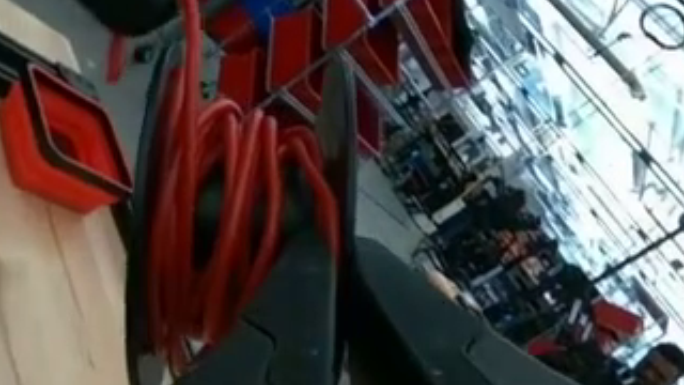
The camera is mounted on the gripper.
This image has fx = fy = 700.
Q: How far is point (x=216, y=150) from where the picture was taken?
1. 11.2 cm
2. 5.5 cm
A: 1
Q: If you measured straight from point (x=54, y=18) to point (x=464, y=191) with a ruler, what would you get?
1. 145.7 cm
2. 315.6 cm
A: 2
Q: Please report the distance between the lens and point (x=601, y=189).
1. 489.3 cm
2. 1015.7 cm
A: 1
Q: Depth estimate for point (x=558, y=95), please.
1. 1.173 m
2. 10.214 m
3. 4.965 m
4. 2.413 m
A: 3
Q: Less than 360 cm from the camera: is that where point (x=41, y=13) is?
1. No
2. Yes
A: 2
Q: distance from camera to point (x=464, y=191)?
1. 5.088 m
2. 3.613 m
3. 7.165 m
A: 1
